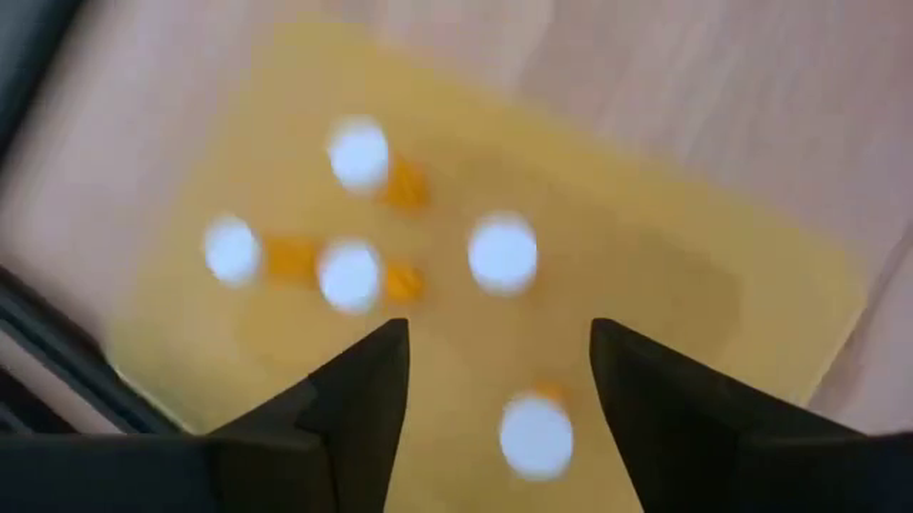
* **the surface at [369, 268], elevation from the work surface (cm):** 6
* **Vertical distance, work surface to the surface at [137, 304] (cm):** 0
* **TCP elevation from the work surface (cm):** 12
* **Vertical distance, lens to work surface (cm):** 23
